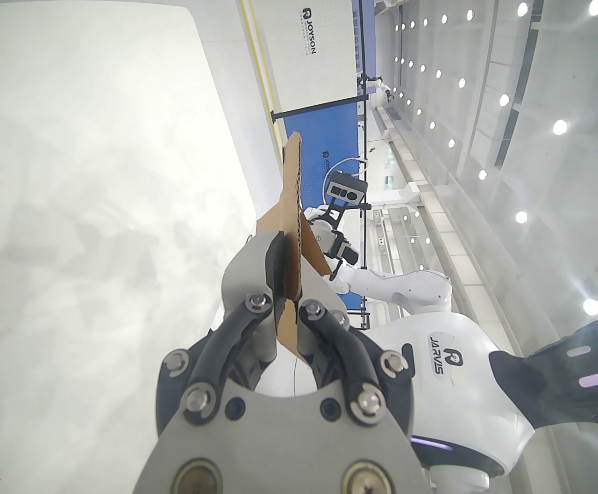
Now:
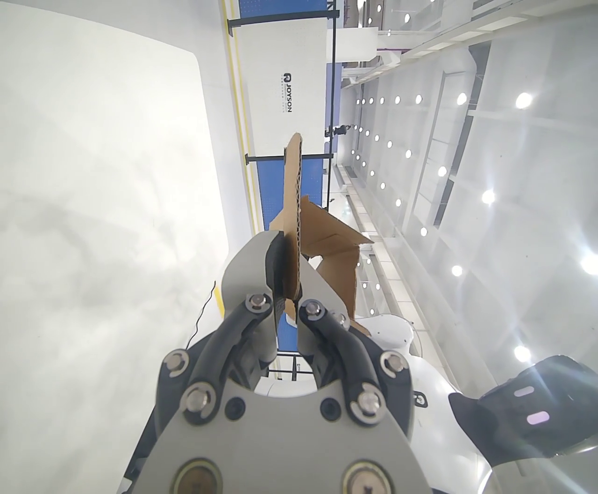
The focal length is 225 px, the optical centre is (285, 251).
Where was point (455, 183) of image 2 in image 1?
[520, 113]
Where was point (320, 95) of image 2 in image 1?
[348, 26]
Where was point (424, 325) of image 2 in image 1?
[481, 279]
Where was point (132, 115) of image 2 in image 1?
[130, 89]
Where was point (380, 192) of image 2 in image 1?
[430, 132]
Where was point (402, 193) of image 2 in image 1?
[457, 132]
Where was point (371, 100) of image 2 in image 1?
[412, 23]
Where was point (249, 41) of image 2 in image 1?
out of view
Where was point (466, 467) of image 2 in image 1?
[504, 428]
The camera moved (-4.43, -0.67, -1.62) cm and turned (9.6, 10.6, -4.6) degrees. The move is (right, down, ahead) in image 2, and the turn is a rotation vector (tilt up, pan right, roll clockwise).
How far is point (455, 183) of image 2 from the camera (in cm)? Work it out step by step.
Same point in image 1: (520, 113)
Lens distortion: too large to triangulate
Depth by eye ≈ 461.4 cm
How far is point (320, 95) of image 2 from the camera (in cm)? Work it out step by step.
Same point in image 1: (348, 26)
Lens distortion: too large to triangulate
Depth by eye ≈ 257.7 cm
